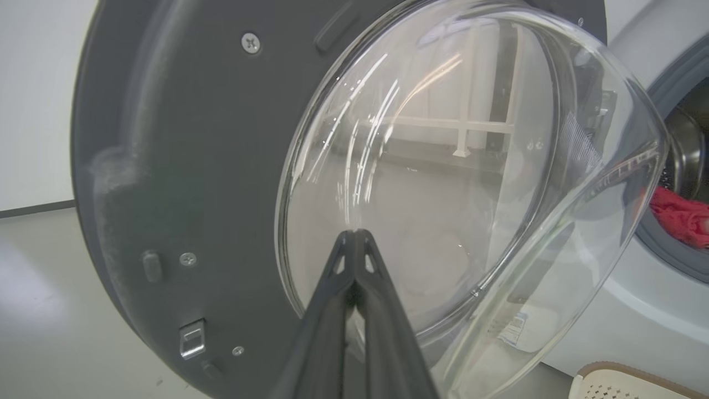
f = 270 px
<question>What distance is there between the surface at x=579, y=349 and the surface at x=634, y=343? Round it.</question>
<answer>8 centimeters.</answer>
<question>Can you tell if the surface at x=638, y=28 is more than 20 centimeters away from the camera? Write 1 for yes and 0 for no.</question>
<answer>1</answer>
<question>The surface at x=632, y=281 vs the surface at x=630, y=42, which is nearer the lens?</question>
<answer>The surface at x=630, y=42.</answer>
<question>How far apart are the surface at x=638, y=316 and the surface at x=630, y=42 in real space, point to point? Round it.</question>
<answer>38 centimeters.</answer>
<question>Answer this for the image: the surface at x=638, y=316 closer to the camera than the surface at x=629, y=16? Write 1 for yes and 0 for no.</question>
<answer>0</answer>
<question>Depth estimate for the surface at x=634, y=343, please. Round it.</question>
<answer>40 centimeters.</answer>
